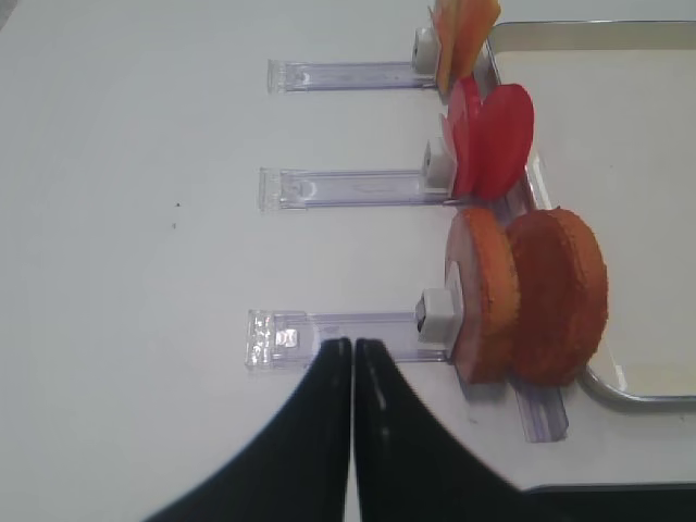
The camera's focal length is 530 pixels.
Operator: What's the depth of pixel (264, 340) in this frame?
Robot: The camera is 34.2 cm from pixel (264, 340).
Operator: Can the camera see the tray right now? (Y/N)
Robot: Y
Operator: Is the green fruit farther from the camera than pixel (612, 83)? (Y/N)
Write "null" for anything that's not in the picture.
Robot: null
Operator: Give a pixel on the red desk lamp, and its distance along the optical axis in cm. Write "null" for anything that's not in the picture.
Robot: null
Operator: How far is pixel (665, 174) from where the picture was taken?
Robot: I'd estimate 42.6 cm.
